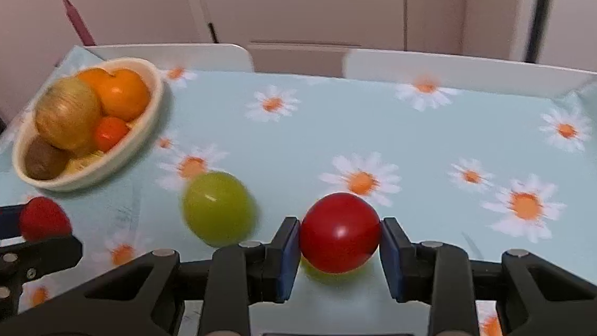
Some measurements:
If this picture were rotated 90 degrees clockwise, which of the big brownish-yellow fruit at 68,112 or the rounder red fruit at 342,229 would be further left?

the rounder red fruit

If someone blew on the kiwi from the side facing away from the middle of the photo, which way would it drift in the image, left or right?

right

If the image were rotated 180 degrees in its own plane, which side of the rounder red fruit at 342,229 would the kiwi be on, left or right?

right

Two boxes are each made to snugly fit one item, the rounder red fruit at 342,229 or the big brownish-yellow fruit at 68,112. Which box is made for the big brownish-yellow fruit at 68,112, the smaller box or the bigger box?

the bigger box

Measuring distance in pixels from the image's bottom edge, which of the rounder red fruit at 342,229 or the big brownish-yellow fruit at 68,112 is farther?

the big brownish-yellow fruit

Which of the rounder red fruit at 342,229 or the big brownish-yellow fruit at 68,112 would a ball rolled straight from the camera at constant speed hit first, if aimed at each in turn?

the rounder red fruit

